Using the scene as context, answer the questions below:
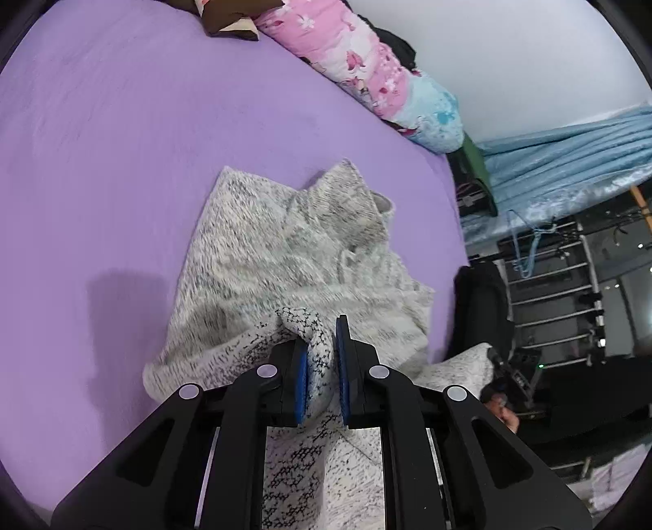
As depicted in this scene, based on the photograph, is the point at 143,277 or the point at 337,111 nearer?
the point at 143,277

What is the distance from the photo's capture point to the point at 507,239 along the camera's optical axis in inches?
42.17

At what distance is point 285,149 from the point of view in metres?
0.428

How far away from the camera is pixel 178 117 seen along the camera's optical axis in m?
0.285

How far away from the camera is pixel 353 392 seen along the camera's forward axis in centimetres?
7.4

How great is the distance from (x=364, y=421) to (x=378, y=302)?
0.370 metres

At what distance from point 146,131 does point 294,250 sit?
285 millimetres

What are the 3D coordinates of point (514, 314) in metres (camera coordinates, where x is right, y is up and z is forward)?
(1.090, -0.273, 1.105)

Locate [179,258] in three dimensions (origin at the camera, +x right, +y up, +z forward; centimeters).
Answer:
(-16.6, 0.9, 25.9)

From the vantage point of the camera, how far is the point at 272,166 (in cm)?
39.8

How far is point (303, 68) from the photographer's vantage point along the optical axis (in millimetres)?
541

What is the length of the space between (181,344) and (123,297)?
82 mm

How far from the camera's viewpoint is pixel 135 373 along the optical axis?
191 mm

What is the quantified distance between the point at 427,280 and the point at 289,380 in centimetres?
66.9

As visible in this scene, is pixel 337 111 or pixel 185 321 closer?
pixel 185 321

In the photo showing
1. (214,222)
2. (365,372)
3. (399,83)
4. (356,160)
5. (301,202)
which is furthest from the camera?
(399,83)

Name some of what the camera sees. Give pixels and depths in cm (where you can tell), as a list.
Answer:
- purple bed sheet (122, 163): 22.1 cm
- metal rack (562, 294)
- grey-and-white speckled knit sweater (294, 253): 35.8 cm
- pink-and-blue floral quilt (367, 73): 62.0 cm
- blue cover (571, 163)

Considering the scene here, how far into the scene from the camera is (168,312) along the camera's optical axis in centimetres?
23.6
